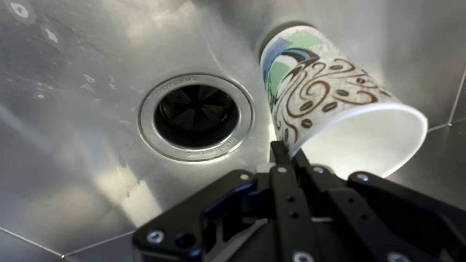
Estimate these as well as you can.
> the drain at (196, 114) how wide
I'd estimate 11.6 centimeters.
